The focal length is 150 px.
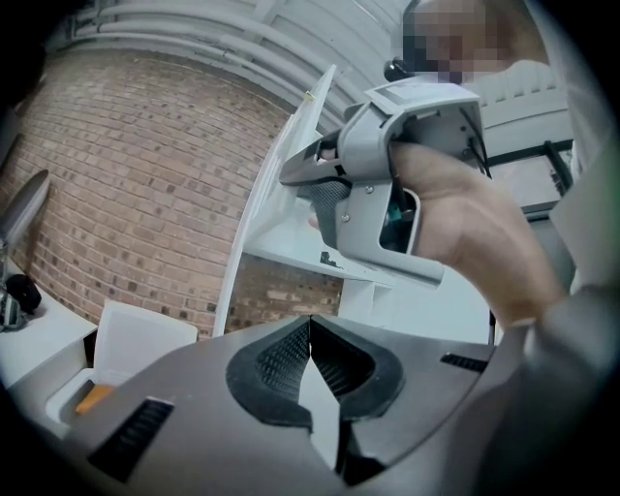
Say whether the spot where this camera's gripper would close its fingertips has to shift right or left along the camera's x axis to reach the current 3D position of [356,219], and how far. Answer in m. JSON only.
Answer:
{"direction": "right", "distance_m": 0.025}

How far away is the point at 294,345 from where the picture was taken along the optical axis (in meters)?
0.066

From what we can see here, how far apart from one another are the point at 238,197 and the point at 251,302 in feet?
1.773

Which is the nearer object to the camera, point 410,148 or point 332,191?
point 410,148

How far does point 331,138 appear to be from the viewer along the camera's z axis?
0.121 metres

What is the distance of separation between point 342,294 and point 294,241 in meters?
0.605

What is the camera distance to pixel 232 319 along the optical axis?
0.614m

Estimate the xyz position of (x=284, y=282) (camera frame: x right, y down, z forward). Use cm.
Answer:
(-13.3, 20.5, 79.1)

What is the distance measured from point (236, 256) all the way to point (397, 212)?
0.401 m

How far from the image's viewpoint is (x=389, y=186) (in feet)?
0.283

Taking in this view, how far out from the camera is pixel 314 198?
151 millimetres

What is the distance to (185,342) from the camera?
44.1cm

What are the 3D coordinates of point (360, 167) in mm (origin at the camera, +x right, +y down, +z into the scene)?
(37, -55, 92)

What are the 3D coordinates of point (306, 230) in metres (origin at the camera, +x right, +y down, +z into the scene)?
(-0.006, -0.056, 0.524)

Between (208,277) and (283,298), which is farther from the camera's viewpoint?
(283,298)

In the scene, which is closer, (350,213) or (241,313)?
(350,213)

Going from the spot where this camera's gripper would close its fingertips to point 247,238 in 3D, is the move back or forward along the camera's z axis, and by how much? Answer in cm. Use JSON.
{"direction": "forward", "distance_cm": 26.7}

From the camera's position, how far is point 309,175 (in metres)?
0.137

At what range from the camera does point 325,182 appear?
138 mm

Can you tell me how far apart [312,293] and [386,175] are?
0.880 metres

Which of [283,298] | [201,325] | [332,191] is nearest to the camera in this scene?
[332,191]

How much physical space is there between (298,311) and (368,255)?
0.841 m

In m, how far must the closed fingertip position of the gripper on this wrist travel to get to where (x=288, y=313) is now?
0.766

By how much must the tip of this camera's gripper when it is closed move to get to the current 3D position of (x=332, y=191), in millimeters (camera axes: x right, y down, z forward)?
(16, -107, 28)

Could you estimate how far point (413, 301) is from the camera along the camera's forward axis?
31.81 inches

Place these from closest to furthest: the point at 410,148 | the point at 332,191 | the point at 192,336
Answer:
the point at 410,148 → the point at 332,191 → the point at 192,336

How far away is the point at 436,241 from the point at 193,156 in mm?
929
